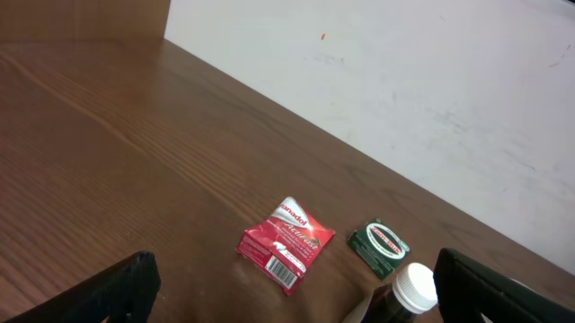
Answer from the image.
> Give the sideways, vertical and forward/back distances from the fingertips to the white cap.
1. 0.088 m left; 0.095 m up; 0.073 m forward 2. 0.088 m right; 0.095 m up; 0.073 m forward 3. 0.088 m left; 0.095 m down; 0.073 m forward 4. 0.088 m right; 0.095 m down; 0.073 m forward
4. 0.088 m right; 0.095 m down; 0.073 m forward
